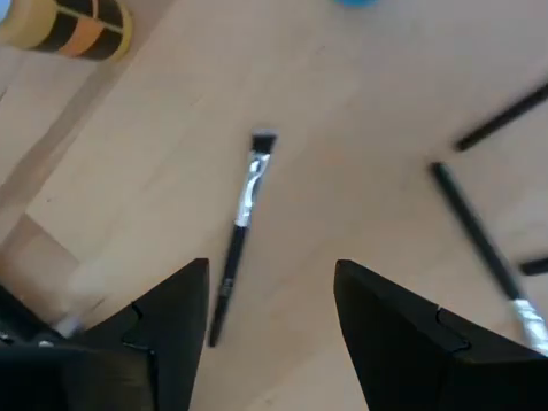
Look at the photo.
<question>On which side of the small yellow paint bottle near <80, 29> does the gripper appear in the picture, right or left?
[A] left [B] right</question>
<answer>B</answer>
<question>Up or down: which image direction moves the gripper toward the small yellow paint bottle near <80, 29>?
[A] down [B] up</question>
<answer>B</answer>
